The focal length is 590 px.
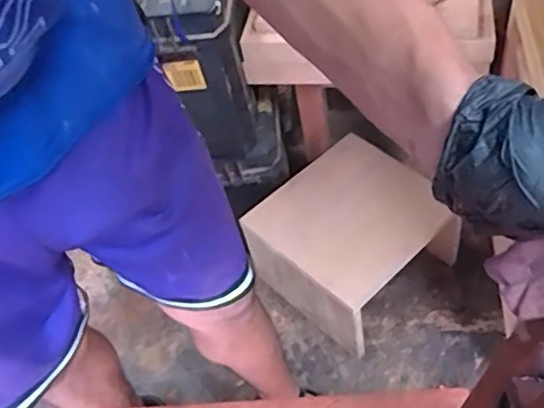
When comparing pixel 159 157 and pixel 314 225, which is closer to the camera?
pixel 159 157

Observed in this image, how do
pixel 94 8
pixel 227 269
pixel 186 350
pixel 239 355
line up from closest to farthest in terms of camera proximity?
pixel 94 8 → pixel 227 269 → pixel 239 355 → pixel 186 350

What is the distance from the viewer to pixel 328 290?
0.999 m

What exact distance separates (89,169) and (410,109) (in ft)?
1.103

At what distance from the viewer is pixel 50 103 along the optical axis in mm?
486

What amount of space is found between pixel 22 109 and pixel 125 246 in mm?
186

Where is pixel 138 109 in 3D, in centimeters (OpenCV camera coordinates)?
(-11.0, -7.9, 53.6)

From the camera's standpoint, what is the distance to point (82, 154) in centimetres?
52.3

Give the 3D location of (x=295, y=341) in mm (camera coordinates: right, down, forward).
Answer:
(46, 267, 1137)

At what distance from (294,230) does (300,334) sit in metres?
0.215

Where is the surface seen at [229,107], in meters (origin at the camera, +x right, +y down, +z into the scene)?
(-0.063, -0.152, 0.984)

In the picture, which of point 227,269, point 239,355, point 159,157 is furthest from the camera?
point 239,355

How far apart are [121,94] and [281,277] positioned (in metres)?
0.697

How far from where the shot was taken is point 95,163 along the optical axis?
20.88 inches

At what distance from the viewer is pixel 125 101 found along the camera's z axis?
52.8 cm

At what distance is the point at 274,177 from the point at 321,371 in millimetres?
379

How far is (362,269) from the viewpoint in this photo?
104.1 cm

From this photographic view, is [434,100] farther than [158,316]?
No

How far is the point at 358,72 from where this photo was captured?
0.291 m

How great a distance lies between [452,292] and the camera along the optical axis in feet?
3.713

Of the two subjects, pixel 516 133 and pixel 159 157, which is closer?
pixel 516 133

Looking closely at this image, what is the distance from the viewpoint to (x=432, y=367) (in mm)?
1061

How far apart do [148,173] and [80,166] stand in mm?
56
